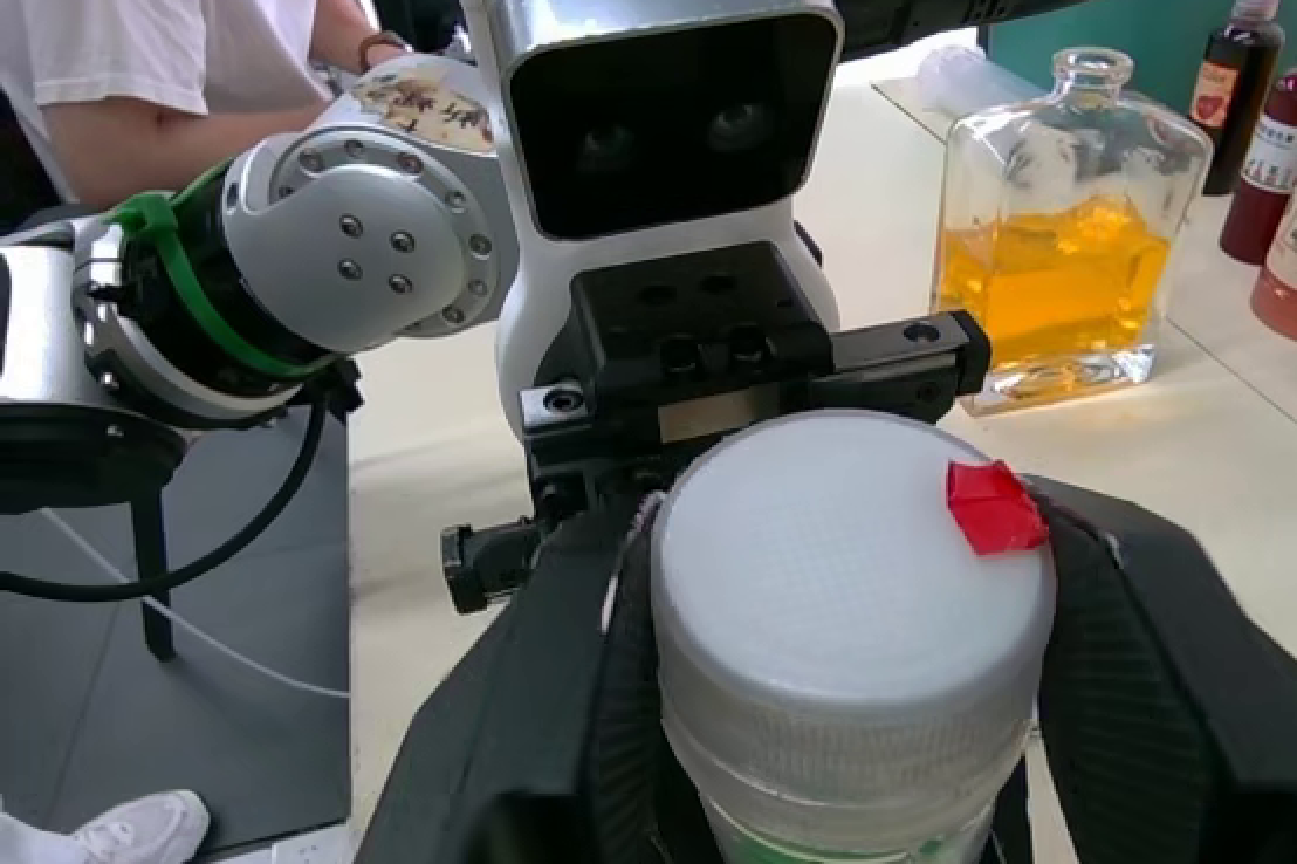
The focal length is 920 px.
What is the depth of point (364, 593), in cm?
32.4
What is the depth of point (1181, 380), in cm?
42.3
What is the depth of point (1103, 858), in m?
0.072
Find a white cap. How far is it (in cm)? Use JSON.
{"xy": [851, 661], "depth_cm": 7.5}
